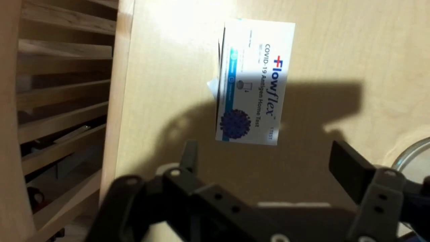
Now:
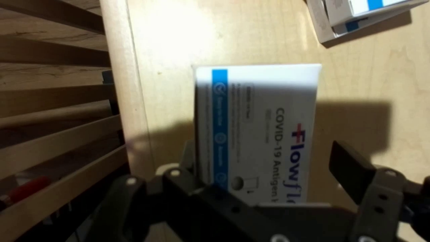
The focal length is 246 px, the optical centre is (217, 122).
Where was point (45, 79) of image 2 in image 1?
[63, 24]
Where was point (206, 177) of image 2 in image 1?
moved
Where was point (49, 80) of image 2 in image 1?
[66, 26]
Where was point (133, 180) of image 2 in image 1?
on the gripper
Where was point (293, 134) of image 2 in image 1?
moved
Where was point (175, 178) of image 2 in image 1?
on the gripper
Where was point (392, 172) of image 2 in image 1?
on the gripper
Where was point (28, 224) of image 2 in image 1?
[36, 168]
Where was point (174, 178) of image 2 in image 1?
on the gripper
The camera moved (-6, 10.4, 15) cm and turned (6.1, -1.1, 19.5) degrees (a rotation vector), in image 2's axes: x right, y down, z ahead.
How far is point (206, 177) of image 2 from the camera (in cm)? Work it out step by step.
Match in image 1: it moved, so can't triangulate
Depth by eye ≈ 11.9 cm
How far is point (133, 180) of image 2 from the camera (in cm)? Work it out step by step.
Match in image 1: it moves with the camera, so can't triangulate
Depth by eye ≈ 10.8 cm
